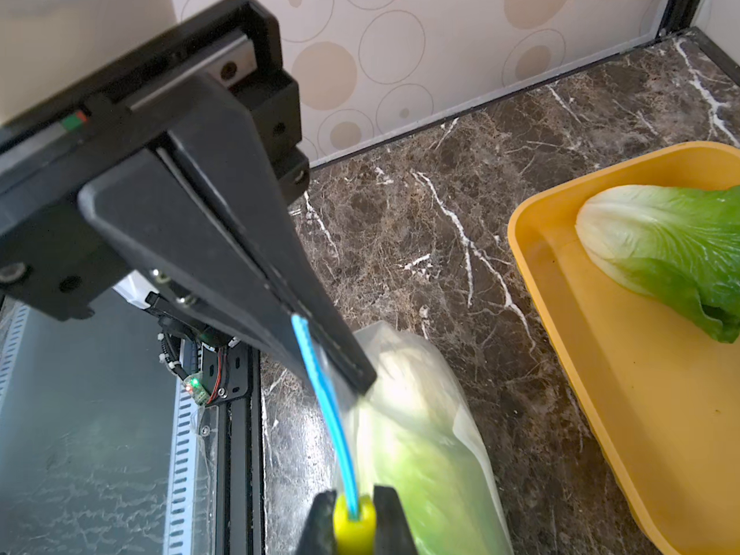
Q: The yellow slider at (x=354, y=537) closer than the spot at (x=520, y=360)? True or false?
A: True.
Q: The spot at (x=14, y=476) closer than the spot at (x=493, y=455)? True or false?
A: False.
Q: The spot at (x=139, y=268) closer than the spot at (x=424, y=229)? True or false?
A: True.
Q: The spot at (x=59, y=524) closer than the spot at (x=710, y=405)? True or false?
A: False.
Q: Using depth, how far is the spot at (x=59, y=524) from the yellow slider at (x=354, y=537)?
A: From the spot at (x=59, y=524) to the yellow slider at (x=354, y=537) it is 629 millimetres.
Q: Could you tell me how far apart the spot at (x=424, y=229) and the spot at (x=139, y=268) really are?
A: Straight-line distance, the spot at (x=424, y=229) to the spot at (x=139, y=268): 481 millimetres.
